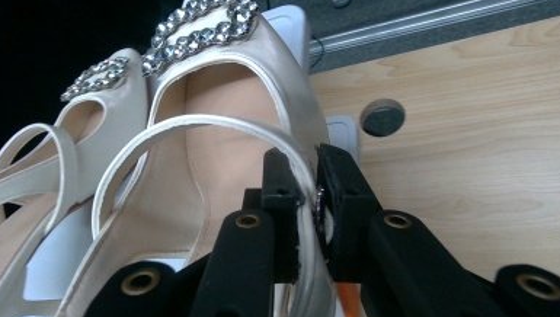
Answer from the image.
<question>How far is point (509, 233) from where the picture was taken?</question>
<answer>Its depth is about 26.5cm.</answer>
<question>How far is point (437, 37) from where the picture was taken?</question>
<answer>Its depth is about 108.6cm.</answer>
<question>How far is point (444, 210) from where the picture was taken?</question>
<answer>Its depth is about 29.3cm.</answer>
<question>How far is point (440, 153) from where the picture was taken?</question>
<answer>Its depth is about 31.7cm.</answer>
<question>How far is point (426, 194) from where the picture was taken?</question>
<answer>Its depth is about 30.6cm.</answer>
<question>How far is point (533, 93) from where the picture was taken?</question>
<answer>Its depth is about 30.2cm.</answer>
